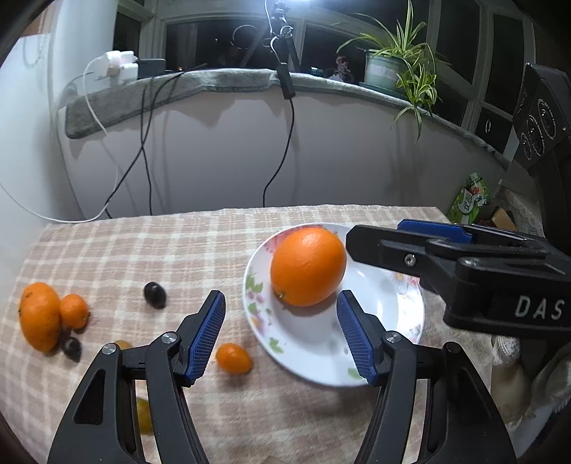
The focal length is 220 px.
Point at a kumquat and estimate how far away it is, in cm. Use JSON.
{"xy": [234, 358], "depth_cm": 14.7}
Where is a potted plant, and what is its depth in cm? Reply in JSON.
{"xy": [389, 71], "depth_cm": 36.4}
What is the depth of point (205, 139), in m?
0.365
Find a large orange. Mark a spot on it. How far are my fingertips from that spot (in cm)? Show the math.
Where the fingertips would meet: pixel (280, 294), depth ≈ 13.1 cm
Large orange: pixel (309, 266), depth ≈ 17.0 cm
Forward = object depth − fingertip depth = 17.0 − 13.1 = 3.9 cm
Right of the fingertips ≈ 2.2 cm
Down from the fingertips ≈ -1.2 cm
Total distance = √(forward² + right² + down²) = √(3.9² + 2.2² + (-1.2)²) = 4.6 cm
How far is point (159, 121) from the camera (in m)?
0.316
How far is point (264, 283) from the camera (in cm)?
19.8
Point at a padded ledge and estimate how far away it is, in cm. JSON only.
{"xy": [214, 84], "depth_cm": 28.4}
